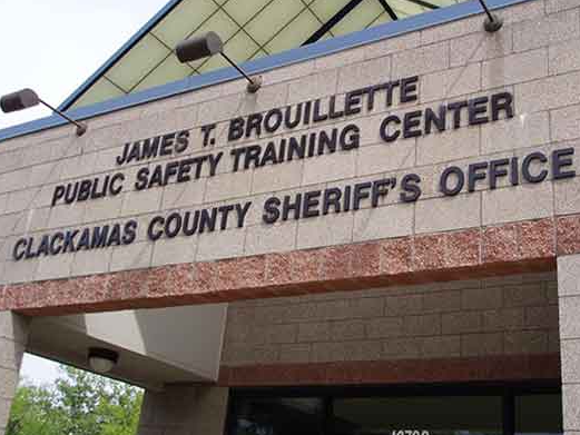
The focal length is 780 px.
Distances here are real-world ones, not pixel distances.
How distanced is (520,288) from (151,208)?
14.4 ft

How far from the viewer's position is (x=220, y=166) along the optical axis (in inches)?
324

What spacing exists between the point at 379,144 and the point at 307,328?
411 centimetres

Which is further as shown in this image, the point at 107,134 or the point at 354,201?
the point at 107,134

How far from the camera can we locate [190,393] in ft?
37.2

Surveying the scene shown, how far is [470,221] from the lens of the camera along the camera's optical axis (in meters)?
6.34

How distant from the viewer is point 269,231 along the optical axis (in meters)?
7.44

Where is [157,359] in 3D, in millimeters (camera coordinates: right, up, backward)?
(-1763, -1897, -10446)

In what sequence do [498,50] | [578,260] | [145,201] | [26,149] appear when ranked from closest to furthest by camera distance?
[578,260], [498,50], [145,201], [26,149]

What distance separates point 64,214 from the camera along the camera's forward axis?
360 inches

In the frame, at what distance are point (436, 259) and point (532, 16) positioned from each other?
2.35 m

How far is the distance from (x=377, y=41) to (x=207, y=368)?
18.0 feet

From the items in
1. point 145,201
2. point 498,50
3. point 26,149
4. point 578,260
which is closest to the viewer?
point 578,260

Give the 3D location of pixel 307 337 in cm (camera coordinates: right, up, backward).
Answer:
(24, -163, -1060)

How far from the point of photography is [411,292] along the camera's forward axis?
9997mm

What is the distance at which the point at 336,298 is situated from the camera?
1062 cm

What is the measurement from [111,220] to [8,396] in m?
2.20

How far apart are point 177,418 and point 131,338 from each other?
184cm

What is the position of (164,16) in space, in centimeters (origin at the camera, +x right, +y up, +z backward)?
(-227, 364, -1417)

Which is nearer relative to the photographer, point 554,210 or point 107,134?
point 554,210

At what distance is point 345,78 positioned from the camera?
7.85 metres

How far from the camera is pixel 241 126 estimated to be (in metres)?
8.36
